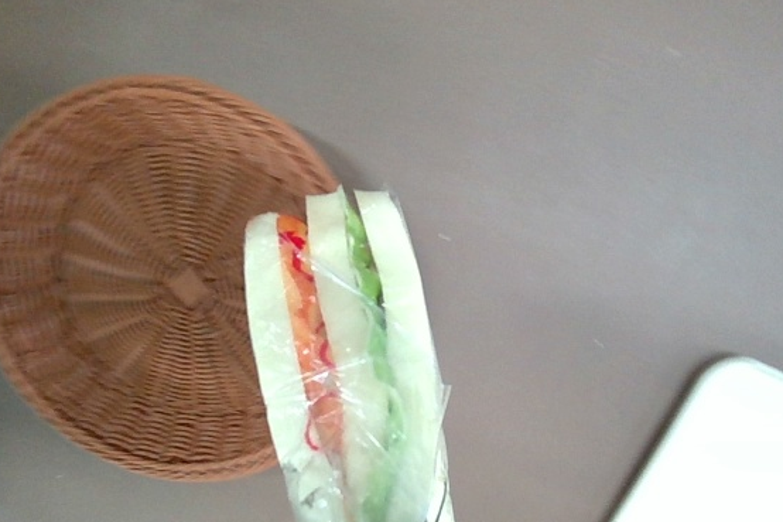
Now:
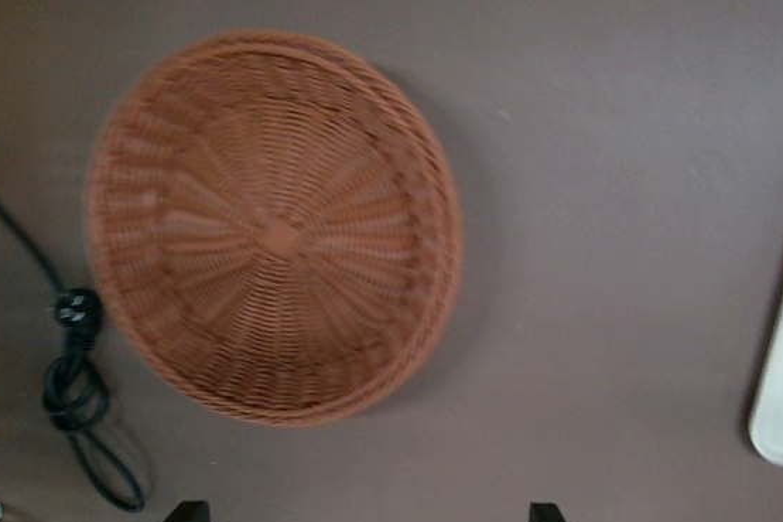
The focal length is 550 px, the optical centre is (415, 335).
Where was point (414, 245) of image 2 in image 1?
hidden
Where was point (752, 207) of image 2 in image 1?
[636, 389]
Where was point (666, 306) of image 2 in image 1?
[539, 451]
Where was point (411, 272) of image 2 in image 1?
hidden
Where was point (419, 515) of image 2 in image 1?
out of view
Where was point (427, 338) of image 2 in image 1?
hidden
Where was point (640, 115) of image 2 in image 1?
[565, 280]
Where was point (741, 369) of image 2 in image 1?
out of view
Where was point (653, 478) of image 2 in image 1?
out of view
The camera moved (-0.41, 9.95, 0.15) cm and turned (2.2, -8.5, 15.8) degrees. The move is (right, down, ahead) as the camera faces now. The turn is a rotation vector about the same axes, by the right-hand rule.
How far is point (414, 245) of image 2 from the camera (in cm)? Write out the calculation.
In image 1: hidden, so can't triangulate
Depth by eye ≈ 43.4 cm
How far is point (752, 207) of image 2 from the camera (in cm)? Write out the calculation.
In image 1: (636, 389)
Lens distortion: small
Without the rotation = (636, 389) rotated by (-2.2, 8.5, -15.8) degrees = (747, 336)
Disparity in y = 336 − 207 = 129 px
Pixels from centre = 336 − 335 = 1 px
Depth = (focal length × move down − pixels from centre × move ahead) / disparity = (550 × 9.95 − 1 × 0.15) / 129 = (5472.5 − 0.15) / 129 = 5472.35 / 129 = 42.4 cm
